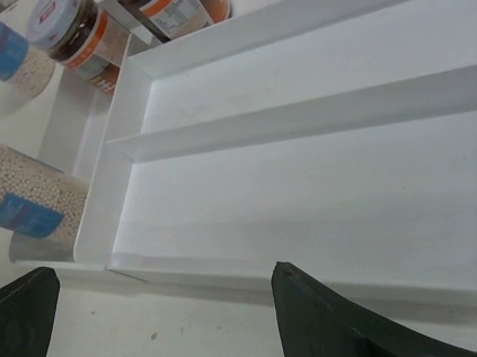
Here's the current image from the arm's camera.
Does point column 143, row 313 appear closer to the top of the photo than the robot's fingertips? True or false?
False.
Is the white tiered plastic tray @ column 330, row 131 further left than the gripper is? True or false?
False
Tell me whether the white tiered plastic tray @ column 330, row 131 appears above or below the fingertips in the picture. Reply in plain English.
The white tiered plastic tray @ column 330, row 131 appears above the fingertips in the picture.
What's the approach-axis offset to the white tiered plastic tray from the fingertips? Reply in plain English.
12.6 centimeters ahead.
